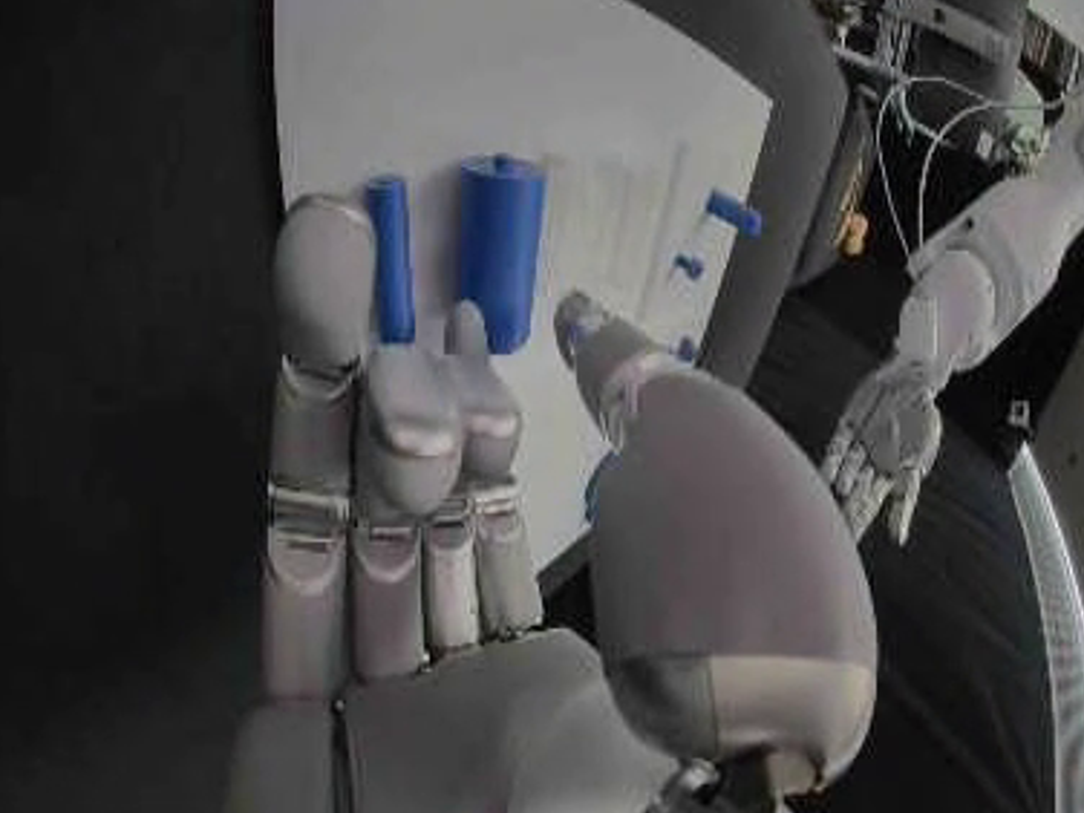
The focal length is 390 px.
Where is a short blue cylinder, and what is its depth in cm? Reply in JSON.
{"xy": [503, 197], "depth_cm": 12.0}
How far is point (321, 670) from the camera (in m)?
0.072
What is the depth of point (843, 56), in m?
0.737
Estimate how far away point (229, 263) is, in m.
0.099
